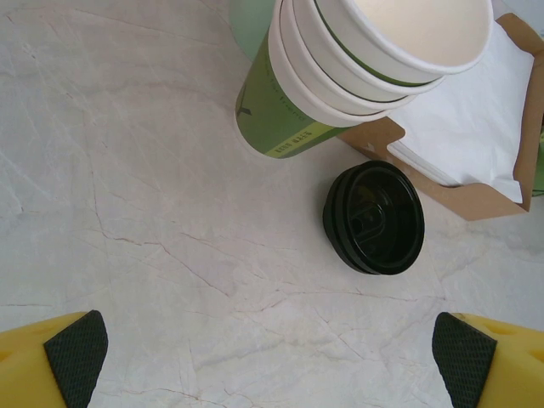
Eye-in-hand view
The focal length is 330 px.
1. Judging by depth only, is the surface at (324, 167) nearer to the viewer than the surface at (156, 316)? Answer yes or no.
No.
2. I need to know: is the surface at (205, 369) nearer the camera than the surface at (410, 191) is? Answer yes or no.
Yes.
3. What's the camera's distance to the loose lid located at (374, 217)? No need to be exact.
11 inches.
4. What's the camera depth reading for the surface at (396, 272)? No need to be exact.
10 inches.
5. Depth reading at the surface at (432, 237)? No need to be exact.
13 inches.
6. Camera-to-surface at (220, 109) range? No need to be exact.
10 inches.
7. In the actual world, the surface at (324, 167) is how far from the loose lid located at (374, 217)? No need to be exact.
2 inches.
